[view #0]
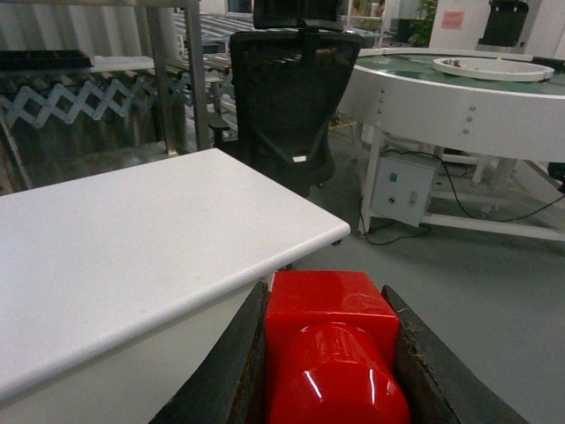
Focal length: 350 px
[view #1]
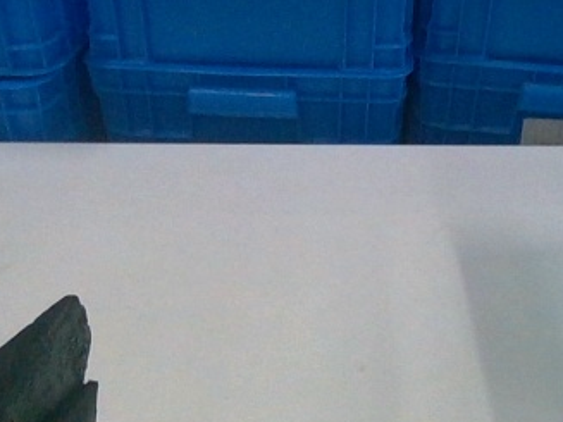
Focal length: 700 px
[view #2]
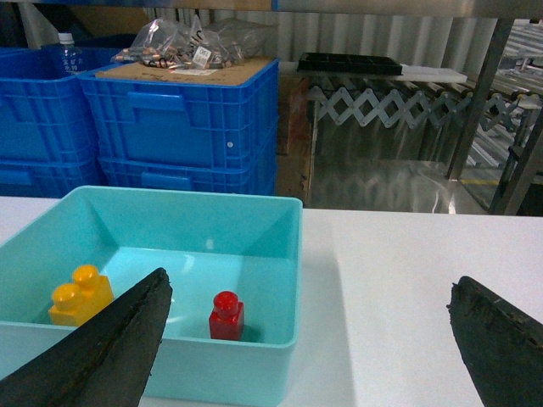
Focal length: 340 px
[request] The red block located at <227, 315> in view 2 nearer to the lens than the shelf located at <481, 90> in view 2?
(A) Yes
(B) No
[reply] A
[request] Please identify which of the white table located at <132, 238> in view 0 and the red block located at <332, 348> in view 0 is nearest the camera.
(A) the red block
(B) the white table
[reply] A
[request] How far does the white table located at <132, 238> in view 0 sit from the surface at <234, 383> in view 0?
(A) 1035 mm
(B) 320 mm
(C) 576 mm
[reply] C
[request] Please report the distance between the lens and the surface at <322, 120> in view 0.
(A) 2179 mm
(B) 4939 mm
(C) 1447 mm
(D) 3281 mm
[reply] C
